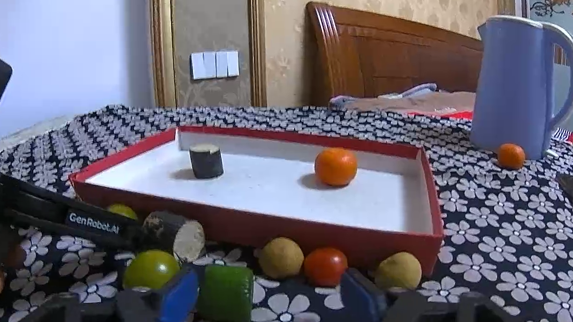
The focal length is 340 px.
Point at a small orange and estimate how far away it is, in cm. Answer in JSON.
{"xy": [337, 166], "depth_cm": 32.5}
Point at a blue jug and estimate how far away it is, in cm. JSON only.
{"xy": [514, 100], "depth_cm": 42.4}
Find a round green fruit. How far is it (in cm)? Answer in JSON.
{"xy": [152, 269], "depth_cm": 17.3}
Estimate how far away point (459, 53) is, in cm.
175.1
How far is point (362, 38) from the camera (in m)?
1.36
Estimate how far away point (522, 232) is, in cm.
24.6
